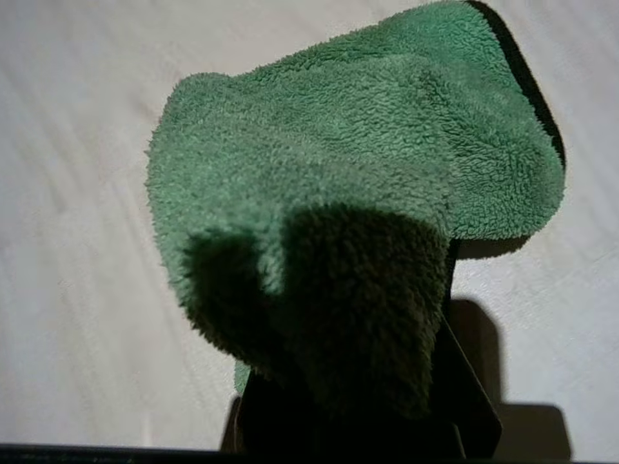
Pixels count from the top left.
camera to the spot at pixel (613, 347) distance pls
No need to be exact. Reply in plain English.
The camera is 15 centimeters from the spot at pixel (613, 347).
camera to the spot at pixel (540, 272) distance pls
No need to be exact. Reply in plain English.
The camera is 16 centimeters from the spot at pixel (540, 272).
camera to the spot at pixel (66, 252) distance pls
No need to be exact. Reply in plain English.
The camera is 19 centimeters from the spot at pixel (66, 252).
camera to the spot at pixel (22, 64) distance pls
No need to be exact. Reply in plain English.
The camera is 21 centimeters from the spot at pixel (22, 64).
